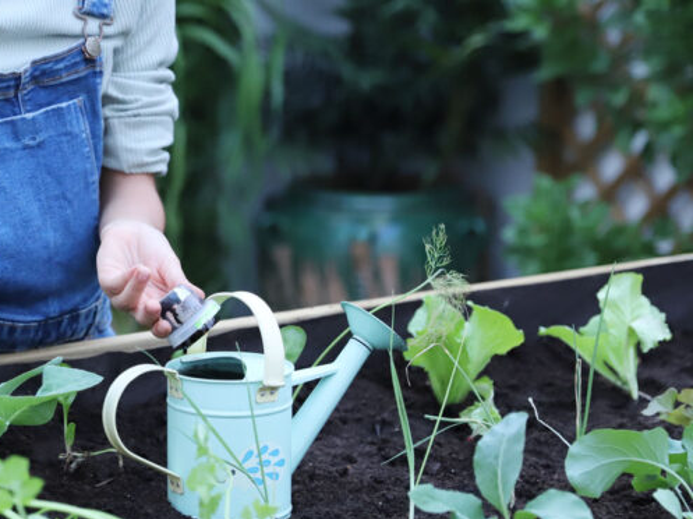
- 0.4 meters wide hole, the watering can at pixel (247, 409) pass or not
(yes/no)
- yes
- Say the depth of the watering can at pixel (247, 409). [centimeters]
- The camera is 143.3 centimeters from the watering can at pixel (247, 409).
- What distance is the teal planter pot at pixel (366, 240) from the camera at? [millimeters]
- Close to 3488 millimeters.
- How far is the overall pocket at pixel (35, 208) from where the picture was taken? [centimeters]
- 171.6 centimeters.
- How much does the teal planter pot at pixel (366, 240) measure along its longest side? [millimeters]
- Somewhere around 442 millimeters.
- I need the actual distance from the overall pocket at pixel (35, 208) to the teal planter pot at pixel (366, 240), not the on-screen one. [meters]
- 1.852 meters
